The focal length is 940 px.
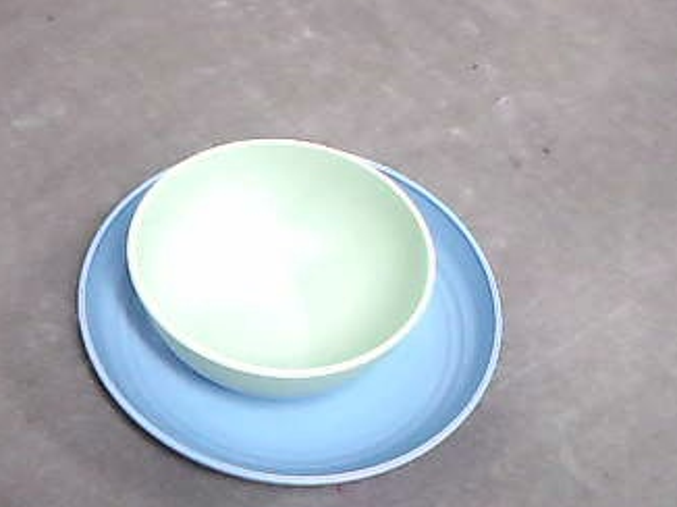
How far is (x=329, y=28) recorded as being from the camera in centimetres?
62.4

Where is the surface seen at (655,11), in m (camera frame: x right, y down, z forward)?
(0.227, -0.173, 0.688)

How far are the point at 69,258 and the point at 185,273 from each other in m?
0.063

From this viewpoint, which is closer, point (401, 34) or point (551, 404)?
point (551, 404)

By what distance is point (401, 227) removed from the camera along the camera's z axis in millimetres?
459

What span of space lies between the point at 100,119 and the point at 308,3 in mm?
174

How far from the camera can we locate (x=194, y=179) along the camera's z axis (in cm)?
45.3

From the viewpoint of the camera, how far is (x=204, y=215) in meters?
0.467

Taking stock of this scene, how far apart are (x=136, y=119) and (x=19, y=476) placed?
0.227 metres

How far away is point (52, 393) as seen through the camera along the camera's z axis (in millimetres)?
427

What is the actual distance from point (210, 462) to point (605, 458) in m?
0.187

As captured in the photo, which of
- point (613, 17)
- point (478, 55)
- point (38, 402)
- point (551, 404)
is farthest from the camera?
point (613, 17)

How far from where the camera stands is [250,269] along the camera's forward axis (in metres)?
0.482

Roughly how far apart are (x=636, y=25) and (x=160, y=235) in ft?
1.315

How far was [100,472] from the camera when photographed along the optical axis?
1.329ft

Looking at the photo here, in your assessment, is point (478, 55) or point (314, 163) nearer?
point (314, 163)

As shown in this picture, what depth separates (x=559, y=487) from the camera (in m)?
0.429

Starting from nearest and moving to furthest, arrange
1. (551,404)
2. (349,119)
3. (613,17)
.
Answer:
(551,404)
(349,119)
(613,17)

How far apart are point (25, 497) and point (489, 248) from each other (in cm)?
26.9

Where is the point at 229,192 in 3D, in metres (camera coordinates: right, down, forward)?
(-0.054, -0.030, 0.470)

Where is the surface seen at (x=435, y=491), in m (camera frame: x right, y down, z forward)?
(0.044, 0.108, 0.420)

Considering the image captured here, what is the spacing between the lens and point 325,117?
569mm

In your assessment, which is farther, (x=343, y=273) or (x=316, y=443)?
(x=343, y=273)
